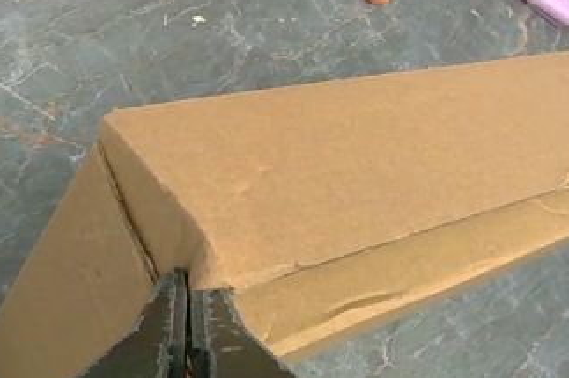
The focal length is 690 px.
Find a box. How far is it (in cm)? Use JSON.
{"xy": [342, 201], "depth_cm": 16.6}
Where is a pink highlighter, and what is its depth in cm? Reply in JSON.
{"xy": [554, 6], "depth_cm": 59.2}
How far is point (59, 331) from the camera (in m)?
0.221
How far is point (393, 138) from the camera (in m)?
0.192
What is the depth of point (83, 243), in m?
0.188
